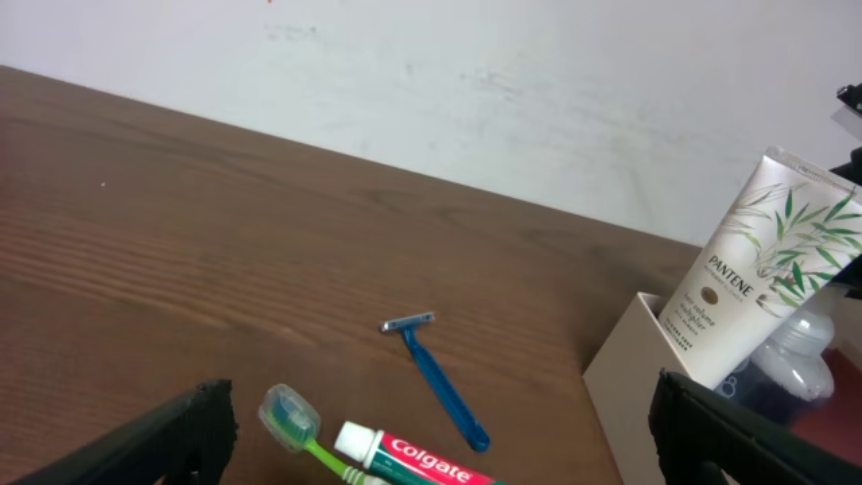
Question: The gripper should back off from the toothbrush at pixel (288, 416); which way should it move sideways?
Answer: right

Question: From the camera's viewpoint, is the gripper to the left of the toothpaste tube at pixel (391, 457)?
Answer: No

